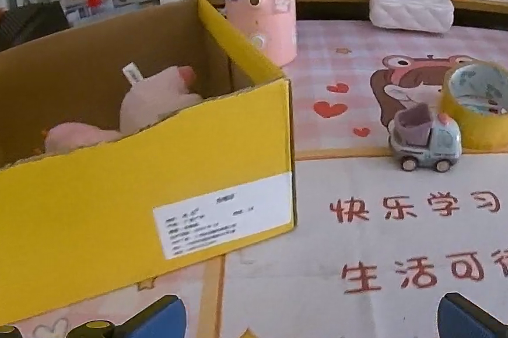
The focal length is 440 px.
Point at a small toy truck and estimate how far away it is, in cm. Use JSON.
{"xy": [423, 138], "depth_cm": 33.8}
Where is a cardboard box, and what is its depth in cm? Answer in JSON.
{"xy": [27, 233], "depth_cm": 20.2}
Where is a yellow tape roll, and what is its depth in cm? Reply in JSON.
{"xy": [487, 101], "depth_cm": 41.9}
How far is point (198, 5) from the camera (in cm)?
36.4
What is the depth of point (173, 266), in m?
0.269
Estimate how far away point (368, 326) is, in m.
0.245
